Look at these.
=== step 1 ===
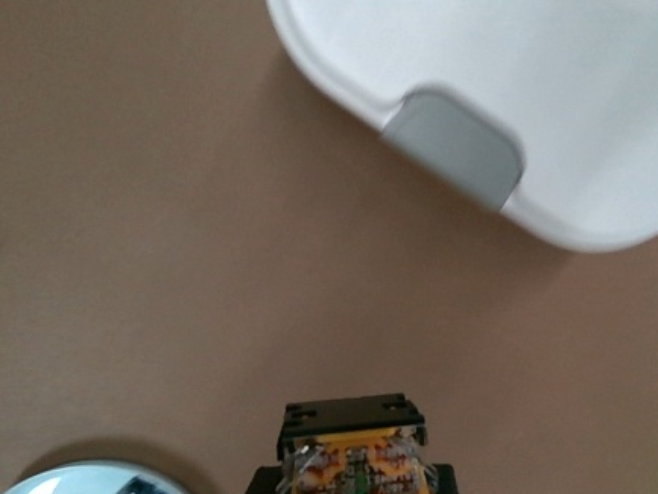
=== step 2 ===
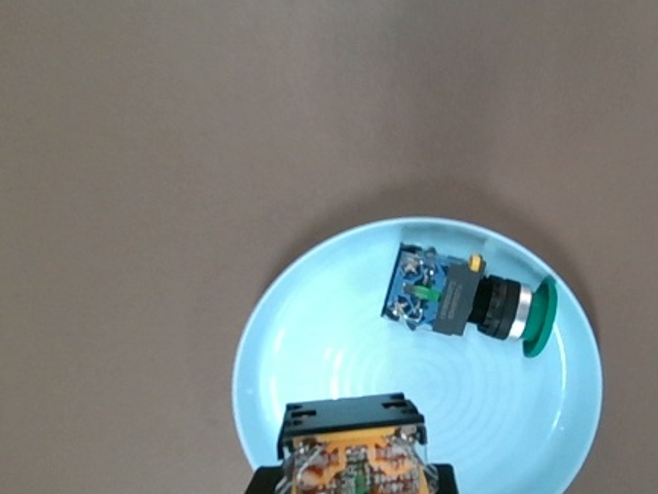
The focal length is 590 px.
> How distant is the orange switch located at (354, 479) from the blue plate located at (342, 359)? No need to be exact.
~17 centimeters
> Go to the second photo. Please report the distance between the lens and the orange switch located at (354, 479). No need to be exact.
About 13 centimeters from the camera.
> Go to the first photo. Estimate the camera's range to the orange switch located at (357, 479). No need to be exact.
13 centimeters from the camera.
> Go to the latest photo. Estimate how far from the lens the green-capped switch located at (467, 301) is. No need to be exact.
26 centimeters.
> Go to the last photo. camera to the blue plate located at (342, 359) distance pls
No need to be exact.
That's 30 centimeters.
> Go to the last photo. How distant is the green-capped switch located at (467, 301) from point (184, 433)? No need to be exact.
Best guess: 17 centimeters.
